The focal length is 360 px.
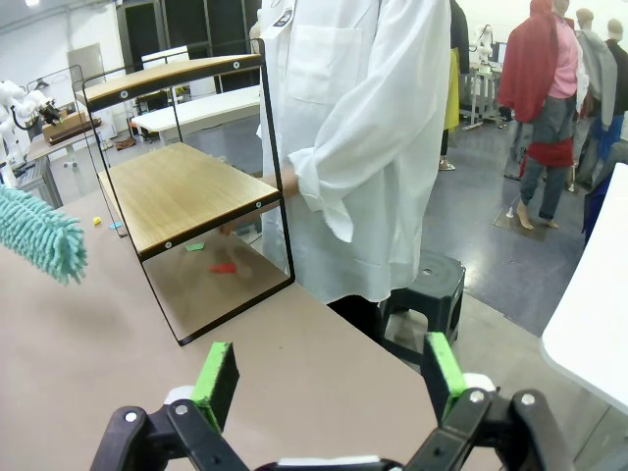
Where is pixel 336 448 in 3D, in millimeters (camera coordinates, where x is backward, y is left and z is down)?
(-333, -23, 219)

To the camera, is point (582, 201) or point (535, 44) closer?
point (535, 44)

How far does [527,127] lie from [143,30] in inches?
238.10

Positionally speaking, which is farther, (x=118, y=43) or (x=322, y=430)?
(x=118, y=43)

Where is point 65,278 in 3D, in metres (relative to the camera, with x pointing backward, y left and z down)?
(-0.414, 0.354, 0.050)

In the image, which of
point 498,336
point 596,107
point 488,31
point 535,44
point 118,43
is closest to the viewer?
point 498,336

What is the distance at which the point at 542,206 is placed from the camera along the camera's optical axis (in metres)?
2.036

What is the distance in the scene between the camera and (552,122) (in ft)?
5.577

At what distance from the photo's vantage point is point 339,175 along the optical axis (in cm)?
45.6

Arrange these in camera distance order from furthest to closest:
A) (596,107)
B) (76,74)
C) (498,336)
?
(76,74) > (596,107) > (498,336)

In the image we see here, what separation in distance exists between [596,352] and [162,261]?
75.5 centimetres

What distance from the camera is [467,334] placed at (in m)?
1.440

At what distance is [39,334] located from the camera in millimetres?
480

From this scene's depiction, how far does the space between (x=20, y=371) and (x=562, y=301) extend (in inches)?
35.17

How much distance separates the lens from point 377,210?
21.62 inches

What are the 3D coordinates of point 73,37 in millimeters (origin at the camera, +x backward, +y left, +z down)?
(-3910, 3770, -3210)

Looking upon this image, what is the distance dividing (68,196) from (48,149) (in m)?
1.552

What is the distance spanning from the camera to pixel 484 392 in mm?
92

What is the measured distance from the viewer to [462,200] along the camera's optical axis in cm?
246.3

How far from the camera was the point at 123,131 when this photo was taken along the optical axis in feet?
16.832

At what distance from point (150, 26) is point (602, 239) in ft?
22.310

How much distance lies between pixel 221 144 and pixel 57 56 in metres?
3.324

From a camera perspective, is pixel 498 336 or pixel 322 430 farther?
pixel 498 336
